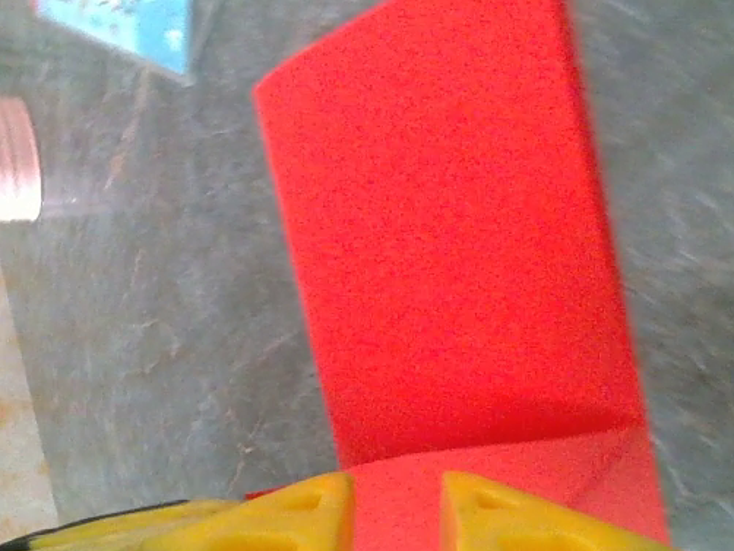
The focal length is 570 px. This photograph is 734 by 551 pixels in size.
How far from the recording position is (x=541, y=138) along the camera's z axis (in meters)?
0.114

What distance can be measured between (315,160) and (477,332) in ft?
0.242

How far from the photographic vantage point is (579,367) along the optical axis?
115 millimetres

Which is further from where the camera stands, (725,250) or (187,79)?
(187,79)

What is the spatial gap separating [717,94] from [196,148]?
0.189 metres

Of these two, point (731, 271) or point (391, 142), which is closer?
point (731, 271)

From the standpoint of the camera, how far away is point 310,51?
0.167m

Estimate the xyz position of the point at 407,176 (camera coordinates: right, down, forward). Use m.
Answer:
(0.010, -0.025, 0.144)

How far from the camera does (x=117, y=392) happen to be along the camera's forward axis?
0.359 metres

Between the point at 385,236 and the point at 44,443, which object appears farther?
the point at 44,443

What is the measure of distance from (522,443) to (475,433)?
14 millimetres

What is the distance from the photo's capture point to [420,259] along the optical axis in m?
0.145

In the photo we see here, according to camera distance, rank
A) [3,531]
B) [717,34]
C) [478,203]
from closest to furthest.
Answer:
[717,34]
[478,203]
[3,531]

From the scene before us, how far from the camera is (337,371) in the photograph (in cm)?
17.9

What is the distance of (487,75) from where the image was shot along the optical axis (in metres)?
0.122

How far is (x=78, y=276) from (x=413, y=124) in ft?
1.048

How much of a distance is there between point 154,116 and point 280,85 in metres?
0.102

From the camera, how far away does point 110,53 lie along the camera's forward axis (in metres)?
0.284

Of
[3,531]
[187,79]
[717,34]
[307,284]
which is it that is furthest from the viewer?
[3,531]

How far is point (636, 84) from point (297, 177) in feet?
0.349

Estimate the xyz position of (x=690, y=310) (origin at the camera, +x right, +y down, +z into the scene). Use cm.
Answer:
(5.7, 0.6, 9.8)

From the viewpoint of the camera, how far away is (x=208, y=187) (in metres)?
0.228

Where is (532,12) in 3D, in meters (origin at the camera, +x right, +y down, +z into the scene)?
(0.033, -0.052, 0.112)
